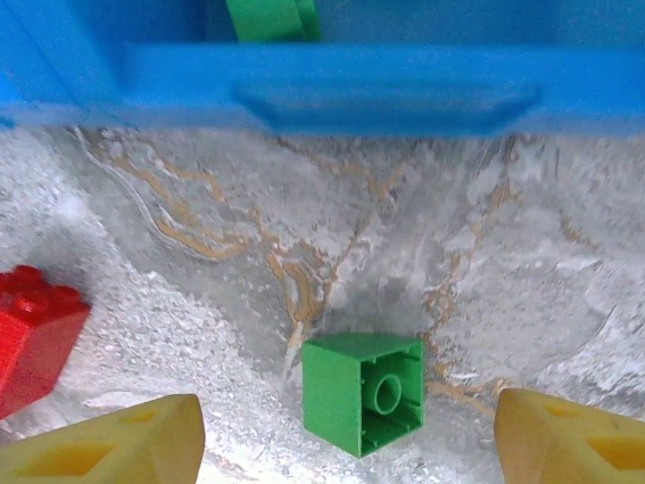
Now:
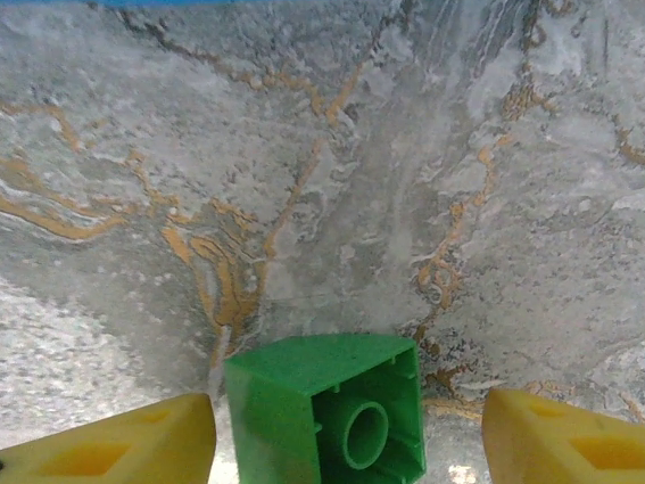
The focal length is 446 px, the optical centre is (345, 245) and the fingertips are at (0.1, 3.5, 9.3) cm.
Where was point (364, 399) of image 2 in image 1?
[388, 372]
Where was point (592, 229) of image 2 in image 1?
[542, 280]
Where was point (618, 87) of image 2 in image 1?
[564, 191]
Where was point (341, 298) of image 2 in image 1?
[377, 310]
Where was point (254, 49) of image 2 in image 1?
[336, 149]
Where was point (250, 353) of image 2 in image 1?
[316, 339]
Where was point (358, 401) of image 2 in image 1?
[385, 372]
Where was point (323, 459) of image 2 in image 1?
[362, 402]
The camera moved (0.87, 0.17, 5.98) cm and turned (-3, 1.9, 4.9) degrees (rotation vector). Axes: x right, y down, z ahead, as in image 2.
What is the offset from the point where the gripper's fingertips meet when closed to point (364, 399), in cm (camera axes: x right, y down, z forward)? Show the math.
In image 1: (388, 372)
Lens distortion: small
Corrected for the turn = (388, 372) rotated by (3, -1.9, -4.9) degrees = (382, 343)
Disparity in y = 343 - 399 = -56 px
Pixels from centre = 343 - 245 = 98 px
Depth = (focal length * move down - pixels from centre * move ahead) / disparity = (446 * 0.17 - 98 * 5.98) / (-56) = (75.82 - 586.04) / (-56) = -510.22 / (-56) = 9.1 cm
Right of the camera = (x - centre x) * depth / focal length = (364 - 345) * 9.1 / 446 = 0.4 cm
Down from the camera = (y - centre y) * depth / focal length = (399 - 245) * 9.1 / 446 = 3.1 cm
Offset = (right, down, depth) - fingertips = (0.4, 3.1, 9.1) - (0.1, 3.5, 9.3) = (0.3, -0.4, -0.2) cm
Between the fingers? yes
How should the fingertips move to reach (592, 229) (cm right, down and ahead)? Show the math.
In image 1: (542, 280)
Lens distortion: small
Corrected for the turn = (542, 280) rotated by (3, -1.9, -4.9) degrees = (525, 240)
Disparity in x = 525 - 592 = -67 px
Pixels from centre = 525 - 345 = 180 px
Depth = (focal length * move right - pixels from centre * move ahead) / disparity = (446 * 0.87 - 180 * 5.98) / (-67) = (388.02 - 1076.4) / (-67) = -688.38 / (-67) = 10.3 cm
Right of the camera = (x - centre x) * depth / focal length = (592 - 345) * 10.3 / 446 = 5.7 cm
Down from the camera = (y - centre y) * depth / focal length = (229 - 245) * 10.3 / 446 = -0.4 cm
Offset = (right, down, depth) - fingertips = (5.7, -0.4, 10.3) - (0.1, 3.5, 9.3) = (5.6, -3.9, 1.0) cm
Between the fingers? no
